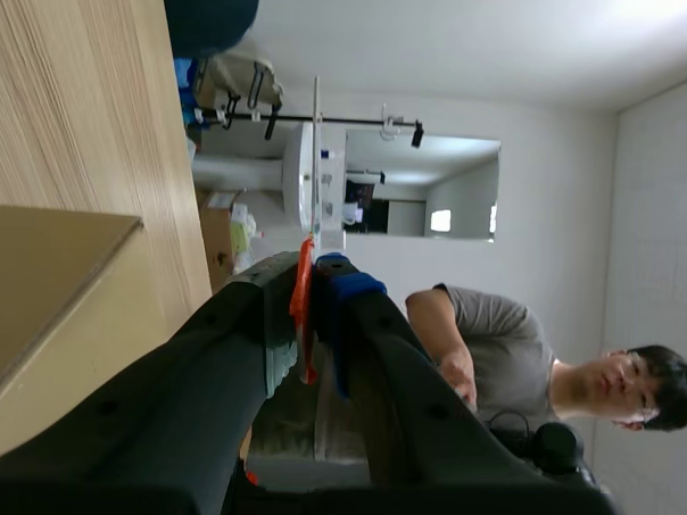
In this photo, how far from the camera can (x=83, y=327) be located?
14.0 cm

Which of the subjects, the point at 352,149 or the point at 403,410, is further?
the point at 352,149

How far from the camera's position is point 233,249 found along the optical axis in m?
2.078

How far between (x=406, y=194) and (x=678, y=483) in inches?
69.28

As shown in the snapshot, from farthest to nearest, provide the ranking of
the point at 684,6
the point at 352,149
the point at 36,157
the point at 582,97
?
the point at 352,149
the point at 582,97
the point at 684,6
the point at 36,157

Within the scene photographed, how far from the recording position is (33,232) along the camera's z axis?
0.512ft

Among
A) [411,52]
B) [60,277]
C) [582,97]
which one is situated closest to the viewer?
[60,277]

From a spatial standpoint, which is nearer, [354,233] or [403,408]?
[403,408]

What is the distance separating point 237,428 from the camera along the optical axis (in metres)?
0.087

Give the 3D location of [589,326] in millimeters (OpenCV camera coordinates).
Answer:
(1272, 359, 2260)

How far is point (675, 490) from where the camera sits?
1.749m

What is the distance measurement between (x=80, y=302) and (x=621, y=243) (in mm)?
2458

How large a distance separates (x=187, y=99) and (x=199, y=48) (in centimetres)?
137.0

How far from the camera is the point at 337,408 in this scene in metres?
0.995

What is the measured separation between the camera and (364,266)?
232.2cm

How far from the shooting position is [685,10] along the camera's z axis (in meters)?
1.334

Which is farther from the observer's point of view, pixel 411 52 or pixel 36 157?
pixel 411 52

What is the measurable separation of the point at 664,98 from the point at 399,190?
1.284 meters

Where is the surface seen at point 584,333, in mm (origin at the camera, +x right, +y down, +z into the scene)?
(1245, 394, 2265)

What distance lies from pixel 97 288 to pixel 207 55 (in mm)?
418

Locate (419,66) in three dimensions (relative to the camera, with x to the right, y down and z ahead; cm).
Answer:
(32.3, -81.6, 188.0)

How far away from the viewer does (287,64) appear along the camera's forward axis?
6.369 ft

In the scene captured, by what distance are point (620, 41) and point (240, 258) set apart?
1773 mm
